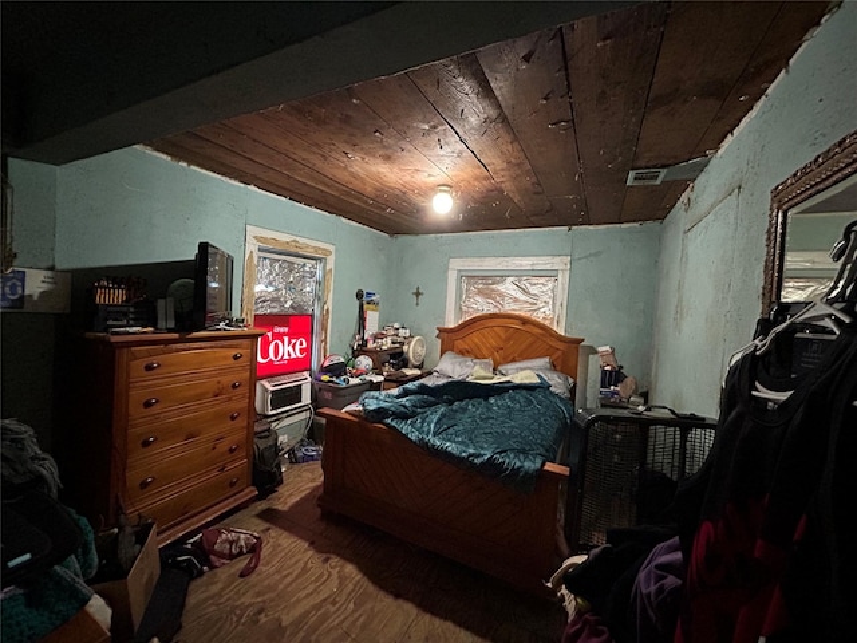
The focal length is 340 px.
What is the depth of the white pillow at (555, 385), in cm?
323.6
